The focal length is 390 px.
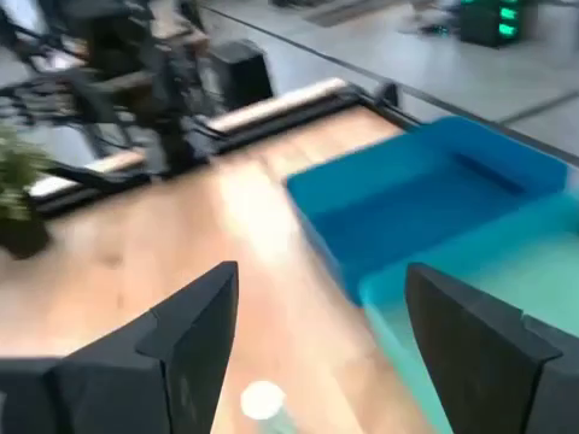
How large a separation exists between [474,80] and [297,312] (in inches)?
125.21

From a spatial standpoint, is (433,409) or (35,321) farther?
(35,321)

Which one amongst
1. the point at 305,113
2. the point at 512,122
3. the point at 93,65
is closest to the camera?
the point at 93,65

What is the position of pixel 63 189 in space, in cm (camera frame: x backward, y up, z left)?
(-73.1, 5.2, 43.2)

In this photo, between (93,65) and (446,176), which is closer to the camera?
(93,65)

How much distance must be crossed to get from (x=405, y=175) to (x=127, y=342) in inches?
20.45

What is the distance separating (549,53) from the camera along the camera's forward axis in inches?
121.32

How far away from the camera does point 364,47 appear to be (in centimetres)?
428.0

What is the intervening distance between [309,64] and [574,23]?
243.2cm

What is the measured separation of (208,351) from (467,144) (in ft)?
1.673

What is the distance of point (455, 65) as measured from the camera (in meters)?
3.322

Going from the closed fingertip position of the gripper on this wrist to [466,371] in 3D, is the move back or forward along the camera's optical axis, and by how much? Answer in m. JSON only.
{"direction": "back", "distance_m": 0.033}

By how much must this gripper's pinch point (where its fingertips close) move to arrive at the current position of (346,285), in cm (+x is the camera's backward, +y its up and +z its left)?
(-26.5, -4.7, -4.5)

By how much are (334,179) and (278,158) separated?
0.645 feet

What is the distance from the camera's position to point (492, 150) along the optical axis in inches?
18.50

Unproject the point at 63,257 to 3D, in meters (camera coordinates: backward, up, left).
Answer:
(-0.582, -0.061, 0.343)

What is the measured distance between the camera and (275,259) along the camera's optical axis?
47.5 centimetres

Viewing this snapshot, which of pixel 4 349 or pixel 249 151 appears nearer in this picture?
pixel 4 349

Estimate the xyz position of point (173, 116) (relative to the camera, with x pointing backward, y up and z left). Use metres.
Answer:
(-0.664, 0.174, 0.201)

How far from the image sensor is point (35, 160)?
0.559m

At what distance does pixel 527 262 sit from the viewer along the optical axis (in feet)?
1.254

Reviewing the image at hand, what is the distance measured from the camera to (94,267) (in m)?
0.544

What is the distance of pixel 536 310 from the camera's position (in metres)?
0.341

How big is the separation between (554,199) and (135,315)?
456 millimetres

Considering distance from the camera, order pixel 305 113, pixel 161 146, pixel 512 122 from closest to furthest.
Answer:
pixel 161 146
pixel 305 113
pixel 512 122

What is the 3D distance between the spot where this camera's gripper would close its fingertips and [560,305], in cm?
32.9

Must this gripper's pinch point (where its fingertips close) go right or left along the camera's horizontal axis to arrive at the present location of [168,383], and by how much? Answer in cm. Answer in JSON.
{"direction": "left", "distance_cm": 2.8}
